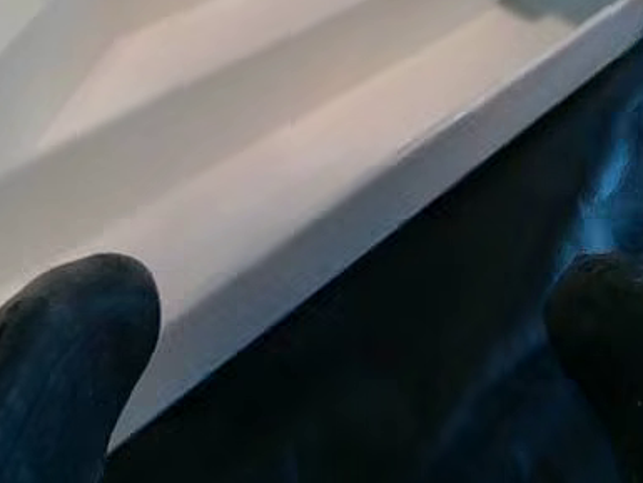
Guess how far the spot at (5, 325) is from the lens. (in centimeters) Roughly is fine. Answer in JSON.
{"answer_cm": 7}
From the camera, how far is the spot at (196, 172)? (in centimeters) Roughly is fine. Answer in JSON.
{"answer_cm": 20}
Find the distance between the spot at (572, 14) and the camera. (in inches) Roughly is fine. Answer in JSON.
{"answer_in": 11}
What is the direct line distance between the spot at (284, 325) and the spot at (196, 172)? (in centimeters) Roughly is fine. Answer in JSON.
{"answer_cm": 5}
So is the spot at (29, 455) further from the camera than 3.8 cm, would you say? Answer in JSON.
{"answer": true}
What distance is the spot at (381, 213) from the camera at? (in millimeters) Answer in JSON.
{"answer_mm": 188}
